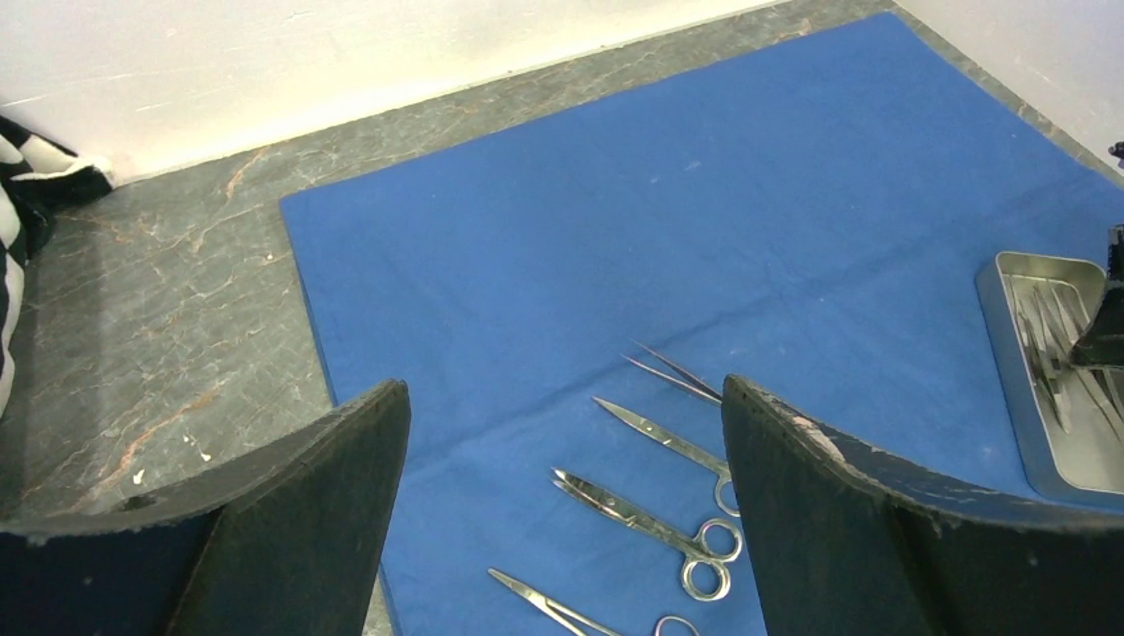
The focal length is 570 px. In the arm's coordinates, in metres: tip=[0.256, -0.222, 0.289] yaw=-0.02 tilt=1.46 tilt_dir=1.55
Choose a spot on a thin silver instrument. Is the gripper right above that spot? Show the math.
Thin silver instrument: pixel (626, 416)
Spot straight below the gripper: (567, 573)
Offset right in the picture ≈ 0.044 m
Offset up in the picture ≈ 0.107 m
Picture right, in the arm's axes = (cos(yaw), sin(yaw)) = (cos(-0.02), sin(-0.02)) = (1.000, -0.020)
Picture up, in the arm's axes = (-sin(yaw), cos(yaw)) = (0.020, 1.000)
Move = offset right · picture right + offset up · picture up = 0.044 · (1.000, -0.020) + 0.107 · (0.020, 1.000) = (0.046, 0.106) m
Target = tip + move = (0.256, -0.222) + (0.046, 0.106) = (0.302, -0.116) m
Distance to move = √(0.046² + 0.106²) = 0.116 m
Lined up (within 0.02 m)? 0.116 ≥ 0.02, so no
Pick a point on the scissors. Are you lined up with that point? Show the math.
Scissors: pixel (622, 510)
Spot straight below the gripper: (567, 573)
Offset right in the picture ≈ 0.037 m
Offset up in the picture ≈ 0.039 m
Picture right, in the arm's axes = (cos(yaw), sin(yaw)) = (cos(-0.02), sin(-0.02)) = (1.000, -0.020)
Picture up, in the arm's axes = (-sin(yaw), cos(yaw)) = (0.020, 1.000)
Move = offset right · picture right + offset up · picture up = 0.037 · (1.000, -0.020) + 0.039 · (0.020, 1.000) = (0.038, 0.038) m
Target = tip + move = (0.256, -0.222) + (0.038, 0.038) = (0.294, -0.184) m
Distance to move = √(0.038² + 0.038²) = 0.054 m
Lined up (within 0.02 m)? 0.054 ≥ 0.02, so no
